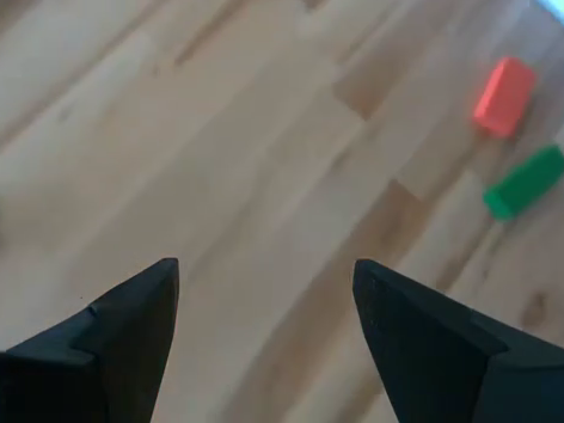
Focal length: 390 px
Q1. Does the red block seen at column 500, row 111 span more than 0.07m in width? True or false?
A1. False

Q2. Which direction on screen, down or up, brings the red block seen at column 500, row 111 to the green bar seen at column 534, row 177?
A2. down

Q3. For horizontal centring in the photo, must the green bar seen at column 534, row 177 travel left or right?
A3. left

